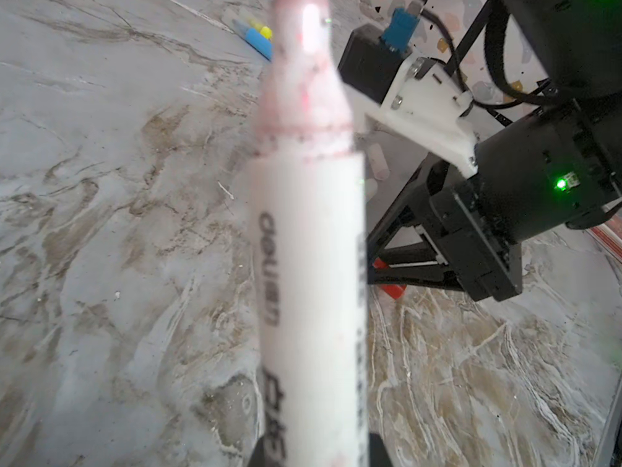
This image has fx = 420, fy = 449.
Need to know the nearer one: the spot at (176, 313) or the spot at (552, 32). the spot at (552, 32)
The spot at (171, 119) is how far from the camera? 34 cm
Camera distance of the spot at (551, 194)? 19 cm
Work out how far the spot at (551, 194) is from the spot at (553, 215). 1 cm
